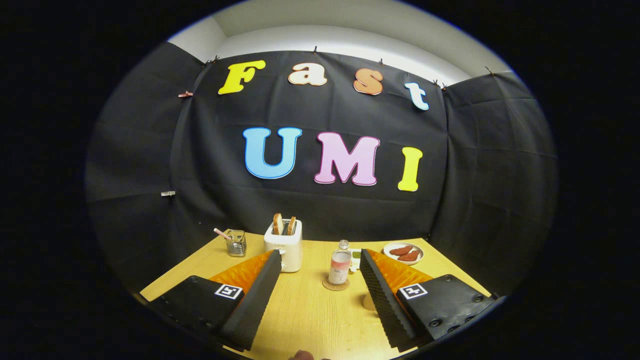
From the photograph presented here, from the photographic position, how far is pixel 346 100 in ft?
2.87

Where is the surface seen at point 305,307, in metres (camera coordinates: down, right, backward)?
(0.386, -0.053, -0.332)

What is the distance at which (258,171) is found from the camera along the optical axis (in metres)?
0.82

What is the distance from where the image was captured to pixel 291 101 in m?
0.82

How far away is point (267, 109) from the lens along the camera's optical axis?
80.6 cm

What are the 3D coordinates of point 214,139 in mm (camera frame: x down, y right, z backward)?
(-311, -638, -756)

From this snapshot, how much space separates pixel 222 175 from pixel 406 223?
3.925 ft

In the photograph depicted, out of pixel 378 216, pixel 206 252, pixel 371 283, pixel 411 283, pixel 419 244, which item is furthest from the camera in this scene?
pixel 378 216

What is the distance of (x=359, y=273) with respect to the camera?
528mm

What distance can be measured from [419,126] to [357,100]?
0.49 metres

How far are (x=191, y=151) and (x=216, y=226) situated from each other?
0.55 metres

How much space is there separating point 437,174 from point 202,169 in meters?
1.55

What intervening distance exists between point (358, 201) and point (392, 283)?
0.85 metres

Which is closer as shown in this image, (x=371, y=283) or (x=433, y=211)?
(x=371, y=283)

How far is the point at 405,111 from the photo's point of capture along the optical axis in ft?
3.05

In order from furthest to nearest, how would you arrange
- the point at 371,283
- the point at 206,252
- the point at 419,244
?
the point at 419,244 > the point at 206,252 > the point at 371,283

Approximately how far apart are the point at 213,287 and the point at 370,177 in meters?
0.93

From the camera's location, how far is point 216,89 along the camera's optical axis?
2.353 ft

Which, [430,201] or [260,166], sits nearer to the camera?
[260,166]

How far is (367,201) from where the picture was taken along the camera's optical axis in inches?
36.48

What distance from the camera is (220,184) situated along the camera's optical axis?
0.78 m

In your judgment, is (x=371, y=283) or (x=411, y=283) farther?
(x=371, y=283)

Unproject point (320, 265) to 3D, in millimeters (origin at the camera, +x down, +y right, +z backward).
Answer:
(357, -17, -576)
